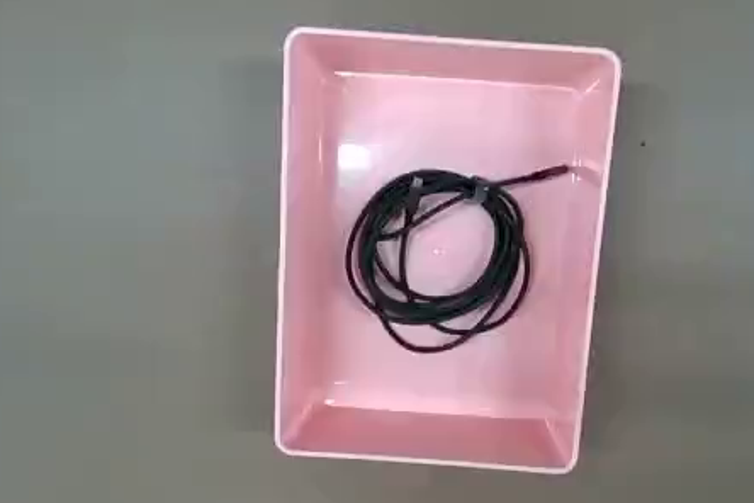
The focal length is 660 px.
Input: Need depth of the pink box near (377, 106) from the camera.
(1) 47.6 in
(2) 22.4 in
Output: (2) 22.4 in
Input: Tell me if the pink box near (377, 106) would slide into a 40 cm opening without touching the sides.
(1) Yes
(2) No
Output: (1) Yes
